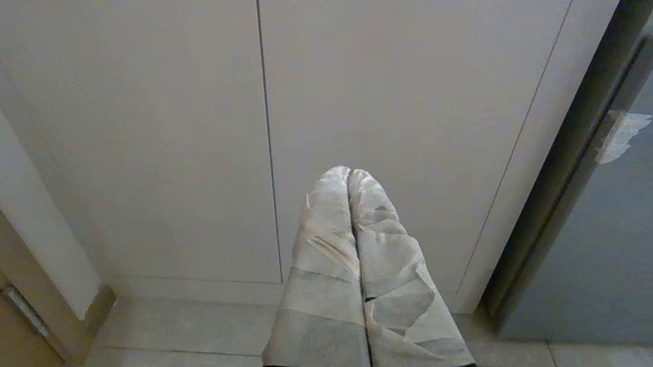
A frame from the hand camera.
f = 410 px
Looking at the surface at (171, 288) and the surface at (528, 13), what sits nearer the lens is the surface at (528, 13).
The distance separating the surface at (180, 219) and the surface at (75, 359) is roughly 49.9 centimetres.
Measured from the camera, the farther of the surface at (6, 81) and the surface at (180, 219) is the surface at (180, 219).
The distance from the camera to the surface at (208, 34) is 72.2 centimetres.
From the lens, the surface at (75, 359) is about 105.7 centimetres away.
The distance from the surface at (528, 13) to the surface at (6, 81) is 97.2 centimetres.
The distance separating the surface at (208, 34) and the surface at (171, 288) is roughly 81.4 centimetres.
